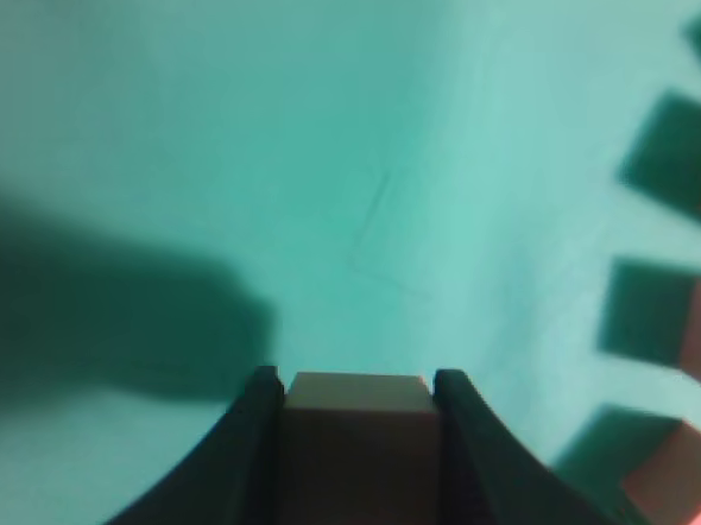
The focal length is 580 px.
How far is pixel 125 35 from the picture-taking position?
0.532 ft

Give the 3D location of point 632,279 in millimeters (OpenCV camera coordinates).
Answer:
(82, 5, 169)

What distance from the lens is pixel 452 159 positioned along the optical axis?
0.540 ft

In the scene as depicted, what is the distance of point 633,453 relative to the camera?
17.6cm

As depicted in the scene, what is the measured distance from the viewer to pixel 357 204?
0.544 ft

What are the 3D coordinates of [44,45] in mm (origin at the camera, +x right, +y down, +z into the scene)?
(-85, -60, 162)

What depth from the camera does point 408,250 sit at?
0.17 m

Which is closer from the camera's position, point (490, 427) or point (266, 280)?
point (490, 427)

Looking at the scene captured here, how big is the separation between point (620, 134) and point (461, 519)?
0.413 feet

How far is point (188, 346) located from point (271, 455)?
0.09 metres

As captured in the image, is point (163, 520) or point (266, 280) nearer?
point (163, 520)

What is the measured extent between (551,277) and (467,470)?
98 millimetres

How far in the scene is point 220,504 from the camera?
7.4 cm

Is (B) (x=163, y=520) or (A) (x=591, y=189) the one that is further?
(A) (x=591, y=189)

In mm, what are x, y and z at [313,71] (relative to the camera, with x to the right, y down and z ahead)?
(-10, -54, 162)

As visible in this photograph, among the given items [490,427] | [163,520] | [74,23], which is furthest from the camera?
[74,23]

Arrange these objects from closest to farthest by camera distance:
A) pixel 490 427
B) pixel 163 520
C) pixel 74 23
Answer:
pixel 163 520 < pixel 490 427 < pixel 74 23

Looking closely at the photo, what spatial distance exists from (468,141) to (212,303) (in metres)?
0.09

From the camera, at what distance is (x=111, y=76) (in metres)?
0.16

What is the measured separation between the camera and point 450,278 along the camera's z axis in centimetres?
16.9

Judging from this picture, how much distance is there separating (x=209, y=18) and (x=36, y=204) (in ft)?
0.23

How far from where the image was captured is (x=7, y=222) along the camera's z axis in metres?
0.17

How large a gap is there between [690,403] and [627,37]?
0.11 meters
